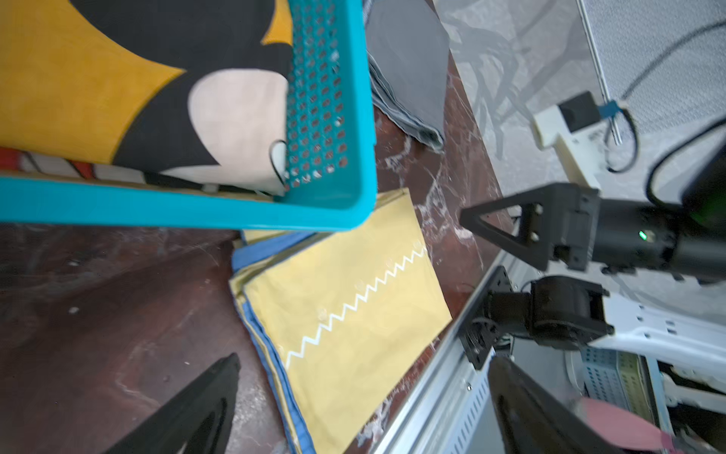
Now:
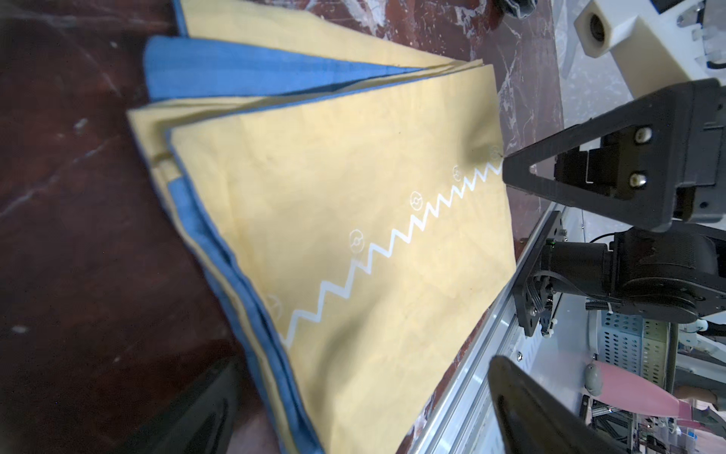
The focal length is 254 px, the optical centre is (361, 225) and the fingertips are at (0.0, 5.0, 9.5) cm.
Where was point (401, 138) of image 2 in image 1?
[345, 253]
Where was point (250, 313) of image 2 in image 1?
[270, 353]
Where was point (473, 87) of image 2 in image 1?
[394, 211]
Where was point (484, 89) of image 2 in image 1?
[403, 209]
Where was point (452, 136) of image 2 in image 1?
[384, 242]
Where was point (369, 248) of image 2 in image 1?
[329, 316]
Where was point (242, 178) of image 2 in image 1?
[266, 295]
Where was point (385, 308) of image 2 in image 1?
[342, 350]
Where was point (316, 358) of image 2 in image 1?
[301, 377]
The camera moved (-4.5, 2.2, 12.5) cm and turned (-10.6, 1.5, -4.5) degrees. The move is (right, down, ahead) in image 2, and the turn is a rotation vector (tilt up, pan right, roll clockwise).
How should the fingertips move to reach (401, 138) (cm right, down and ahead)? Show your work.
Match in image 1: (345, 253)
Lens distortion: small, but non-square pixels can throw off triangulation
Depth by eye: about 14.5 cm
Right of the camera: about 2.3 cm
Down from the camera: about -4.7 cm
From the fingertips = (right, down, depth) - fingertips = (2.3, -4.7, 14.5) - (0.0, 5.0, 9.5) = (2.3, -9.7, 5.0) cm
Between the fingers? no
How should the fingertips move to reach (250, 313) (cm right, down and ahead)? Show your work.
Match in image 1: (270, 353)
Lens distortion: small, but non-square pixels can throw off triangulation
Depth by eye: about 9.0 cm
Right of the camera: about -3.9 cm
Down from the camera: about 2.9 cm
From the fingertips = (right, down, depth) - fingertips = (-3.9, 2.9, 9.0) - (0.0, 5.0, 9.5) = (-3.9, -2.1, -0.5) cm
Between the fingers? no
